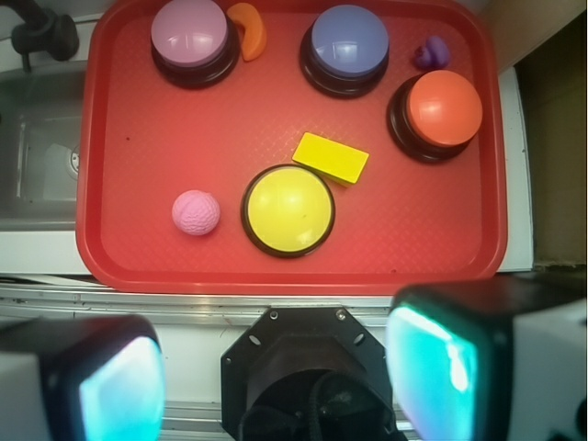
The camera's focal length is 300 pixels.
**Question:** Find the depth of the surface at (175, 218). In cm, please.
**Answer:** 25.9 cm.

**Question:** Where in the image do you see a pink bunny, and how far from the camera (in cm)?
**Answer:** No pink bunny visible.

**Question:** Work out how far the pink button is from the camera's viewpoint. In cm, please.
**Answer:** 27.0 cm.

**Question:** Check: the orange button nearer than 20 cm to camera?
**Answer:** No.

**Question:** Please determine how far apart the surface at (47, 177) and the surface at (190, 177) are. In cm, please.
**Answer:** 15.2 cm.

